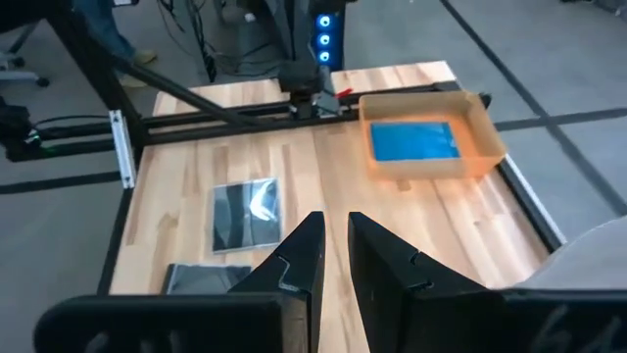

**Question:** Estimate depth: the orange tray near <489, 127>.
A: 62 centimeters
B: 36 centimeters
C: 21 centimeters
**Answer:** A: 62 centimeters

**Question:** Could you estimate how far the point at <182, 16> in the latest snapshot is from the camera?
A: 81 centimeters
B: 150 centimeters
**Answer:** B: 150 centimeters

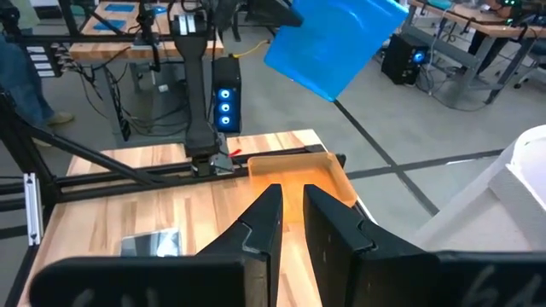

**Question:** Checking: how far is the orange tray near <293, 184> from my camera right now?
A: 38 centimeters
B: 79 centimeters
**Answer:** B: 79 centimeters

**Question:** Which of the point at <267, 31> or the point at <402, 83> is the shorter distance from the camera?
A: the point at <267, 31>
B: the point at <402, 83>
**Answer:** B: the point at <402, 83>

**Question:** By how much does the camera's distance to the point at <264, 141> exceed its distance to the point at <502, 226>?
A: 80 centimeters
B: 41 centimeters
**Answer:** A: 80 centimeters

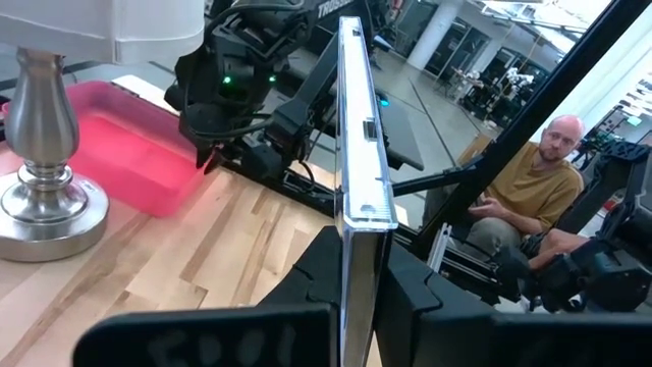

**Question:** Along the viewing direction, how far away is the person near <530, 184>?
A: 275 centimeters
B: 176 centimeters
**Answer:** B: 176 centimeters

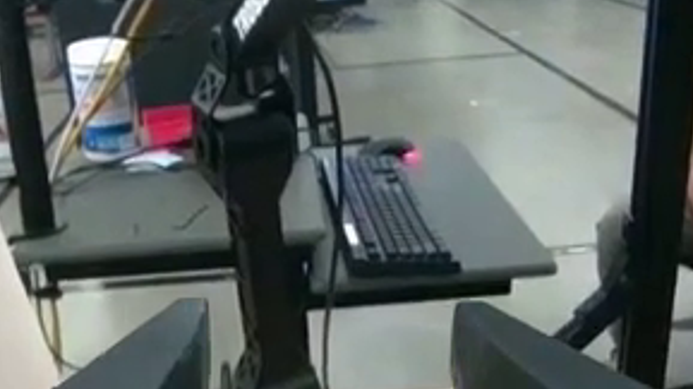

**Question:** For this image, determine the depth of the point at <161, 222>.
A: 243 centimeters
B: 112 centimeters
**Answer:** B: 112 centimeters

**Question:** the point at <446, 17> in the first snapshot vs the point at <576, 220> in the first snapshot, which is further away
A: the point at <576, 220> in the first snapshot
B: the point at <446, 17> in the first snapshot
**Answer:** B: the point at <446, 17> in the first snapshot

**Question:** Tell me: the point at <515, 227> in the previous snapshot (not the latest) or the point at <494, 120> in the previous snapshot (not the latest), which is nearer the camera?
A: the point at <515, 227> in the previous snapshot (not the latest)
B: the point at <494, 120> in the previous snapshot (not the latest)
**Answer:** A: the point at <515, 227> in the previous snapshot (not the latest)

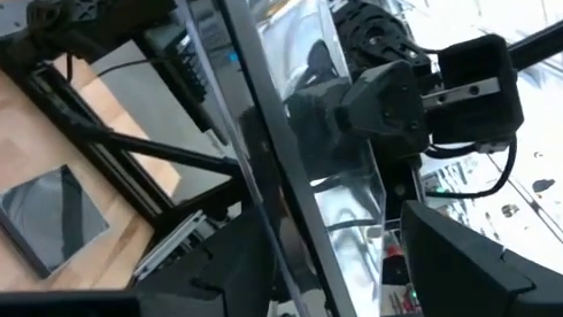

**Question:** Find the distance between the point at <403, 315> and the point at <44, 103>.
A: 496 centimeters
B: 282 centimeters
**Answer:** B: 282 centimeters

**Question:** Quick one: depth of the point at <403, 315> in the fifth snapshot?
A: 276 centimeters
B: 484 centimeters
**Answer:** A: 276 centimeters

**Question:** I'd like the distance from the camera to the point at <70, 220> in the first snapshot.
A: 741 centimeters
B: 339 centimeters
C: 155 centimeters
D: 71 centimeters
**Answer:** C: 155 centimeters

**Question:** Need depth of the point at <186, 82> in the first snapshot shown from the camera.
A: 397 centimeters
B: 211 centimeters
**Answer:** B: 211 centimeters

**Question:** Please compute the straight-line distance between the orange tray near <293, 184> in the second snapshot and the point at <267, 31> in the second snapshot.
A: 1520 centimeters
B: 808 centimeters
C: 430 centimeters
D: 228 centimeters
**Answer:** C: 430 centimeters

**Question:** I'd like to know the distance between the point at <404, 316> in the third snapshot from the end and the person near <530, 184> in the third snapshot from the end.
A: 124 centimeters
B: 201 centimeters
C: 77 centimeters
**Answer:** B: 201 centimeters

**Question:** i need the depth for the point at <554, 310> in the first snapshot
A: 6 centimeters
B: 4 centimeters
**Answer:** B: 4 centimeters

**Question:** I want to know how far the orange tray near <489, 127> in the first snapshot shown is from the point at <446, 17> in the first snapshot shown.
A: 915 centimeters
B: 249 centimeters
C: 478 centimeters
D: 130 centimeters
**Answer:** B: 249 centimeters

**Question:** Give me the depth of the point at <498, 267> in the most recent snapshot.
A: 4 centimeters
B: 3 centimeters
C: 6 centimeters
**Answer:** C: 6 centimeters

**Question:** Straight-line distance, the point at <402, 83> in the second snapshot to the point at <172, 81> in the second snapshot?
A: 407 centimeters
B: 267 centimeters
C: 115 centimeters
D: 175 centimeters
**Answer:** B: 267 centimeters

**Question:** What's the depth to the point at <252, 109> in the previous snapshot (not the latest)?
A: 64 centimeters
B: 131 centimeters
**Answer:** A: 64 centimeters

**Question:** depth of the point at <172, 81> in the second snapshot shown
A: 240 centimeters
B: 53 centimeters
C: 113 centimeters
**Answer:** A: 240 centimeters

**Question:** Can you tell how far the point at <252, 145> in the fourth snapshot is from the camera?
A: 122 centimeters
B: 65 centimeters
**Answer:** B: 65 centimeters

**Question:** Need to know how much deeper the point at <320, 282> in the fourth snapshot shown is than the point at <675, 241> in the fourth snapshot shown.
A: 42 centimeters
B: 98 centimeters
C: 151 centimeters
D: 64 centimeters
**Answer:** A: 42 centimeters

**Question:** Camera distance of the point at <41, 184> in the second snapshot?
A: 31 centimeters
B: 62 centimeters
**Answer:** B: 62 centimeters

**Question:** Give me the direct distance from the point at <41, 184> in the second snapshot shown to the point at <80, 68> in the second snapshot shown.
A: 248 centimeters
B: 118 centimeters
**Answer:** B: 118 centimeters

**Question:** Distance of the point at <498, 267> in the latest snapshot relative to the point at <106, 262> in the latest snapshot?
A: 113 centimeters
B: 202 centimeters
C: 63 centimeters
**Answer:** C: 63 centimeters

